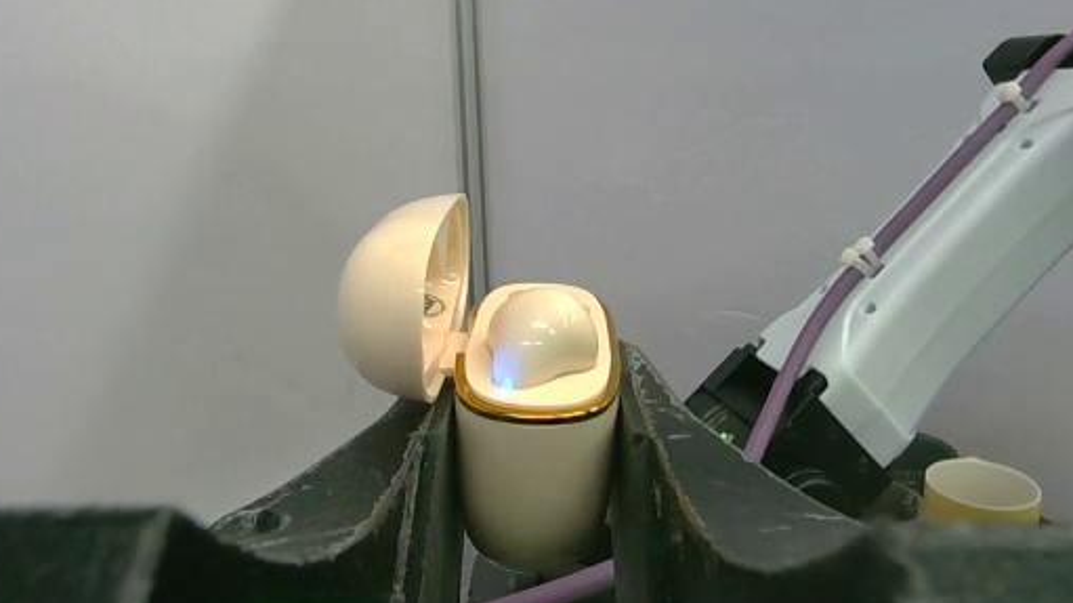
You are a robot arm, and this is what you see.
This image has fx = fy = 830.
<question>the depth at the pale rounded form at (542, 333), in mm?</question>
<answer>Roughly 110 millimetres from the viewpoint.</answer>
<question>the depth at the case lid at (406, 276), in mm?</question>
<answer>Roughly 103 millimetres from the viewpoint.</answer>
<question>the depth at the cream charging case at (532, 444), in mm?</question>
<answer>Roughly 102 millimetres from the viewpoint.</answer>
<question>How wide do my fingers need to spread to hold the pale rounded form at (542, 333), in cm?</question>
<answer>Around 1.4 centimetres across.</answer>
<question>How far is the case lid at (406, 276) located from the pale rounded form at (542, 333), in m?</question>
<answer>My estimate is 0.020 metres.</answer>
